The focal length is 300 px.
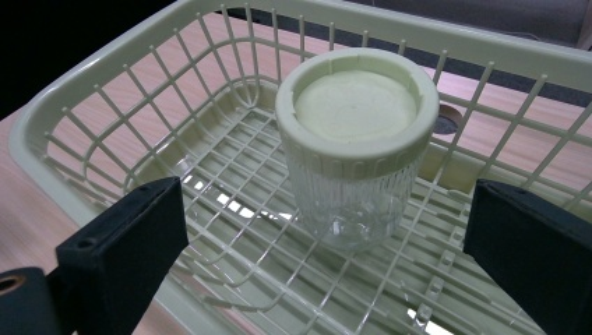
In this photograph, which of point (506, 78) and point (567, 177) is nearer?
point (567, 177)

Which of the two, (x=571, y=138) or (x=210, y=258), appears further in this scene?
(x=210, y=258)

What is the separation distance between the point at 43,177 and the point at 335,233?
170 mm

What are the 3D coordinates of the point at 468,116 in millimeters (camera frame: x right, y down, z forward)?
(129, -38, 226)

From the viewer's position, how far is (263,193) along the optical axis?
290mm

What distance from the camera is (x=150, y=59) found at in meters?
0.497

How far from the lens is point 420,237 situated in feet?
0.804

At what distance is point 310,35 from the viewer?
147.9 centimetres

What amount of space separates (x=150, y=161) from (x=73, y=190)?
0.138m

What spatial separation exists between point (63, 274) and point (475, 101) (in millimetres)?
244

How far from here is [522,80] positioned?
1.173 metres

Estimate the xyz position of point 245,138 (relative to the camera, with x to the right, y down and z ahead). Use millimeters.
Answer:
(-55, -31, 329)

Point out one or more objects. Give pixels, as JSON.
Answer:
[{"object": "clear ribbed jar", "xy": [352, 186]}]

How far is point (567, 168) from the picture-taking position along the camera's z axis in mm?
296

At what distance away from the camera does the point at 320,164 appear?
13.5cm

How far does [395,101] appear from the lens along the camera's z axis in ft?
0.505

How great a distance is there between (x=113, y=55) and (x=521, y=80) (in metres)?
1.410

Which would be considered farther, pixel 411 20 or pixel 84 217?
pixel 411 20
